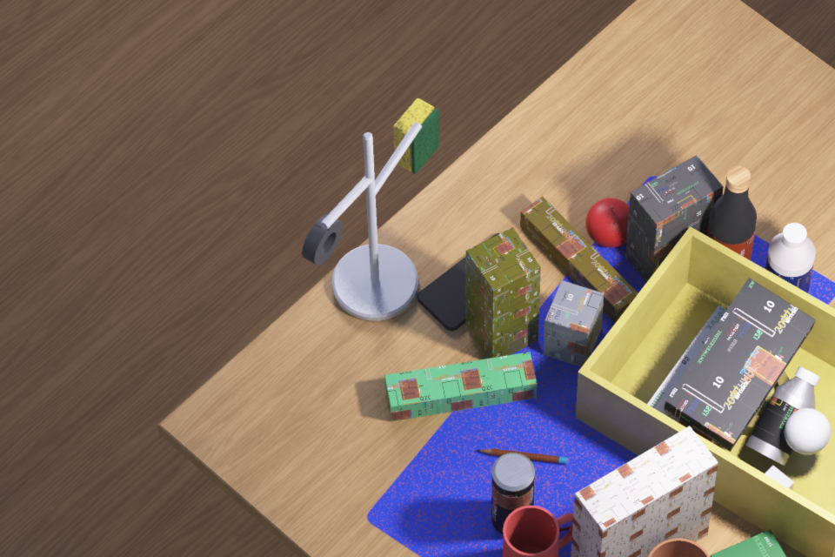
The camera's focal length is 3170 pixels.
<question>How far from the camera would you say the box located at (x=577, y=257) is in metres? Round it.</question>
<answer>~4.2 metres</answer>
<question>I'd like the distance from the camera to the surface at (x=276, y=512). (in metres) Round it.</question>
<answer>~4.0 metres</answer>
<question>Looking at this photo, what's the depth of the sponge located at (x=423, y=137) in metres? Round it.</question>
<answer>~4.0 metres</answer>
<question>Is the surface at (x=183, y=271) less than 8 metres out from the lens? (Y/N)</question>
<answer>Y</answer>
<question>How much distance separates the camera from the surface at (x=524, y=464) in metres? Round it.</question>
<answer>~3.9 metres</answer>
